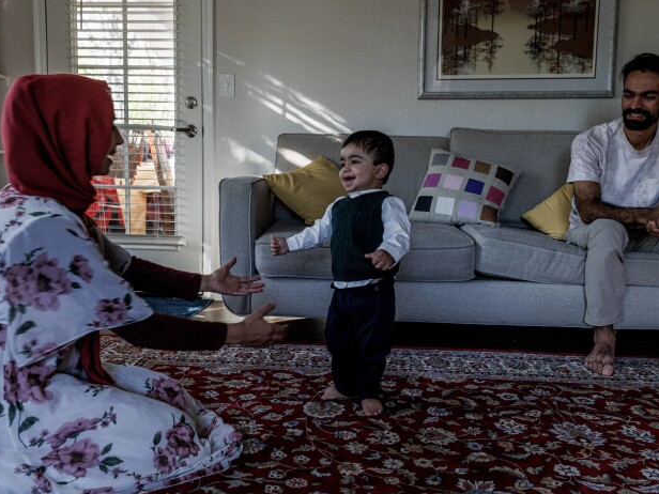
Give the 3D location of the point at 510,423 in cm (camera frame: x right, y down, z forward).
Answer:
(50, 49, 172)

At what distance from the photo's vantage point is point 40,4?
350cm

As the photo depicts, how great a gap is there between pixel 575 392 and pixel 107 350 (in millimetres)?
1666

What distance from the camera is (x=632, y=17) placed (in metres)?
3.28

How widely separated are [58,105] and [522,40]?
2748 millimetres

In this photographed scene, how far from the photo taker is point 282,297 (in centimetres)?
248

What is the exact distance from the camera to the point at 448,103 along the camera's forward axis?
3390mm

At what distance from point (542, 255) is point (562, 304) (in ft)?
0.67

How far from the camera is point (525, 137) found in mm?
3090

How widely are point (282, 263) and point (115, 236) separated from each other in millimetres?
1644

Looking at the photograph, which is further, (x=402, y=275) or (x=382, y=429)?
(x=402, y=275)

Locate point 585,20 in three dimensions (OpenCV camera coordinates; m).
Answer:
(1.31, -1.16, 3.26)

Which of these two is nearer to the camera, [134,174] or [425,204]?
[425,204]

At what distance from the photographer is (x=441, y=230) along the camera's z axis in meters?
2.53

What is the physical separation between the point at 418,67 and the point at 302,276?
1543mm

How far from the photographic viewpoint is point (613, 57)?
3265mm

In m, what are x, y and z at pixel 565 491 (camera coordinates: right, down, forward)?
(0.50, 0.52, 1.35)

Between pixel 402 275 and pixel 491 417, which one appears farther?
pixel 402 275

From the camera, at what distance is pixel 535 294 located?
2.44m

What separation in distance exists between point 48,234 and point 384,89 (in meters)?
2.57

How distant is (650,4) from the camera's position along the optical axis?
3.27 m

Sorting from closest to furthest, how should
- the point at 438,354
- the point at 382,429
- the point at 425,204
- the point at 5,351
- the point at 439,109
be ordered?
the point at 5,351 < the point at 382,429 < the point at 438,354 < the point at 425,204 < the point at 439,109

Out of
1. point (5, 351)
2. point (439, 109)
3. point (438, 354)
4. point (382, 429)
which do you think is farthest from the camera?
point (439, 109)
